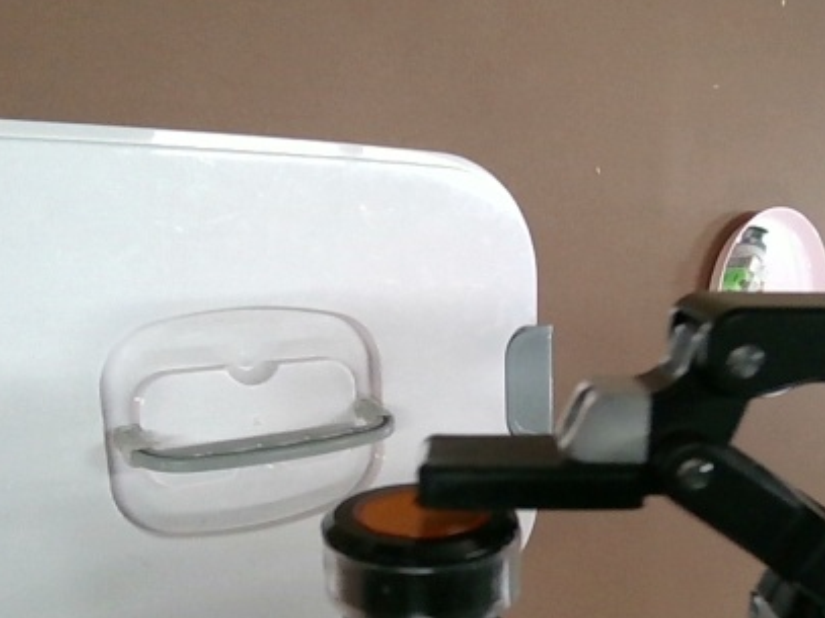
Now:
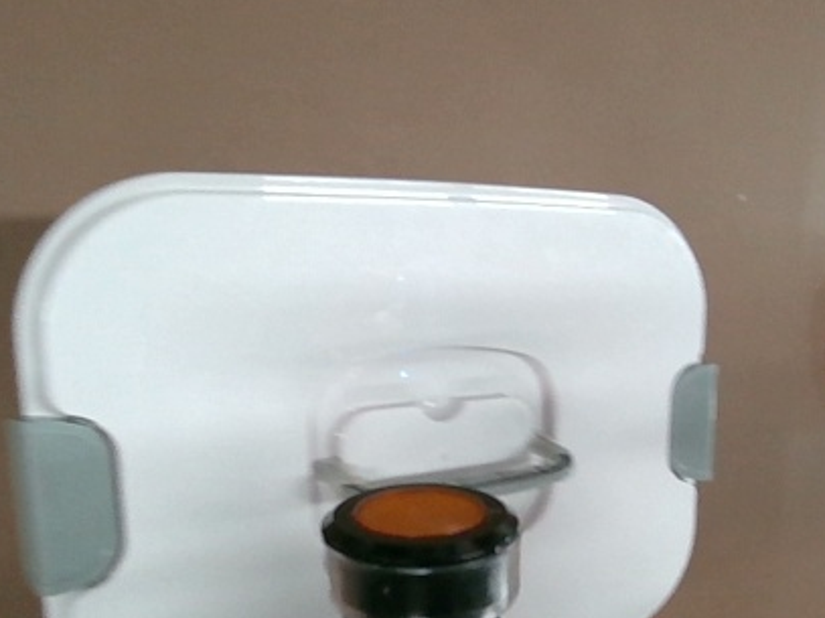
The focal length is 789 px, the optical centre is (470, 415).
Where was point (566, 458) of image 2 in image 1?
[387, 420]
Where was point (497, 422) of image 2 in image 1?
[316, 386]
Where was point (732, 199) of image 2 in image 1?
[589, 171]
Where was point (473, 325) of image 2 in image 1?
[283, 284]
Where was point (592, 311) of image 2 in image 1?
[415, 270]
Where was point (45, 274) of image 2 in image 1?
out of view
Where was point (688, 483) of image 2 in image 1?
hidden
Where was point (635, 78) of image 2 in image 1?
[482, 47]
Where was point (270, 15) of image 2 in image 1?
out of view
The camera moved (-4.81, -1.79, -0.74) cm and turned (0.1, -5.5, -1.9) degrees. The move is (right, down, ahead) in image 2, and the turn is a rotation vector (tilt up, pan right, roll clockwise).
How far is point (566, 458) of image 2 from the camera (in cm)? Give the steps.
In image 1: (387, 420)
Lens distortion: small
With the camera's turn undone = (387, 420) rotated by (-0.1, 5.5, 1.9) degrees = (463, 420)
Disparity in x = 463 - 566 = -103 px
Pixels from centre = 463 - 470 = -7 px
Depth = (focal length * move right - pixels from centre * move ahead) / disparity = (789 * (-4.81) - (-7) * (-0.74)) / (-103) = (-3795.09 - 5.18) / (-103) = -3800.27 / (-103) = 36.9 cm
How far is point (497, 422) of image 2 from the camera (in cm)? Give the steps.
In image 1: (316, 386)
Lens distortion: small
With the camera's turn undone = (316, 386) rotated by (-0.1, 5.5, 1.9) degrees = (394, 384)
Disparity in x = 394 - 497 = -103 px
Pixels from centre = 394 - 470 = -76 px
Depth = (focal length * move right - pixels from centre * move ahead) / disparity = (789 * (-4.81) - (-76) * (-0.74)) / (-103) = (-3795.09 - 56.24) / (-103) = -3851.33 / (-103) = 37.4 cm
